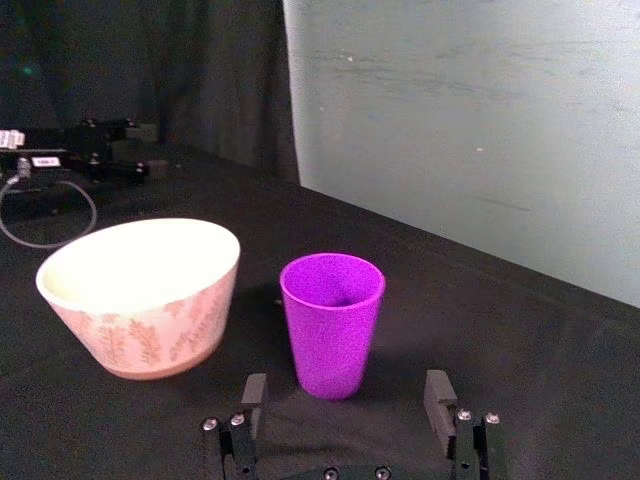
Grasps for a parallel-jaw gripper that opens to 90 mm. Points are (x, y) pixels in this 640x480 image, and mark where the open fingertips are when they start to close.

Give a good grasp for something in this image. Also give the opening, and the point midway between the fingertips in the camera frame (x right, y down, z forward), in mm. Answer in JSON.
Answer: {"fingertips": [[264, 310], [395, 316]], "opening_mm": 85, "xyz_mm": [7, 47, 256]}

